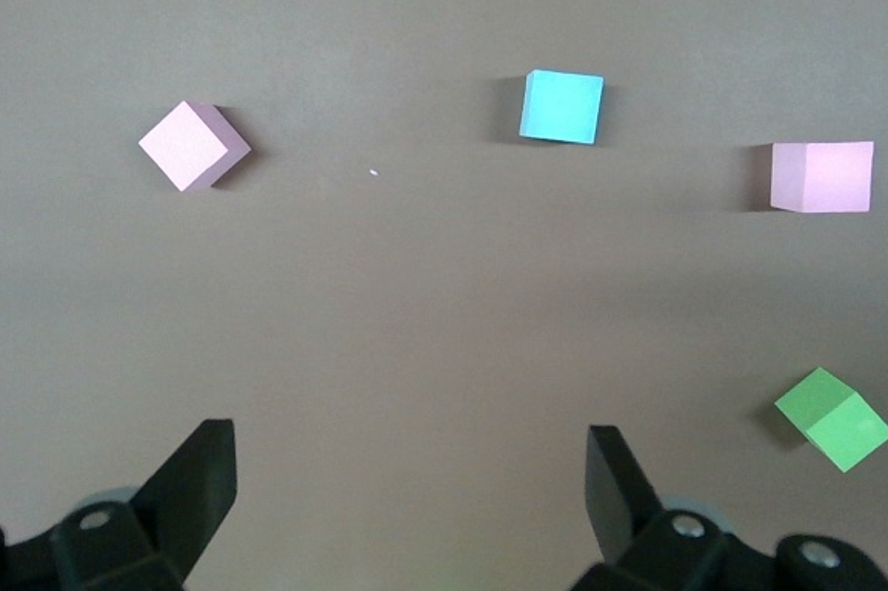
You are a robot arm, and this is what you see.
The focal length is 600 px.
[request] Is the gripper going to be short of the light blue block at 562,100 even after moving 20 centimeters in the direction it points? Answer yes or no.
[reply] yes
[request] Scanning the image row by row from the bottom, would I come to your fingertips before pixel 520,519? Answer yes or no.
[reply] no
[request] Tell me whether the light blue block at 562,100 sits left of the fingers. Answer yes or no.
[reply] no
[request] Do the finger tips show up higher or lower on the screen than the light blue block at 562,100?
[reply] lower
